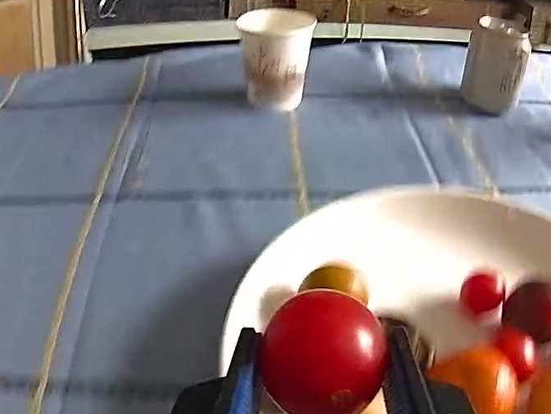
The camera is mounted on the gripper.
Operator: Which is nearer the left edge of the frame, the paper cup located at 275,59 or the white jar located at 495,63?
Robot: The paper cup.
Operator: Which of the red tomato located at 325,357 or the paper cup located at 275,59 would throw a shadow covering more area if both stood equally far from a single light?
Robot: The paper cup.
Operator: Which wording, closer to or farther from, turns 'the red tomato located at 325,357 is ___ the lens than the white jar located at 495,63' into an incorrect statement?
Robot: Farther from.
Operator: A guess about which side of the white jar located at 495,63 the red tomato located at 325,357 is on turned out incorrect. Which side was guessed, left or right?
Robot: Right.
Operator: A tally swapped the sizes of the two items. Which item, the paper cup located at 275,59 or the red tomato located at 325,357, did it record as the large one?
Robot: The red tomato.
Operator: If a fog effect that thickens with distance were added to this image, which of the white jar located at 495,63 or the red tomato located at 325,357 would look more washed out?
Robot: The white jar.
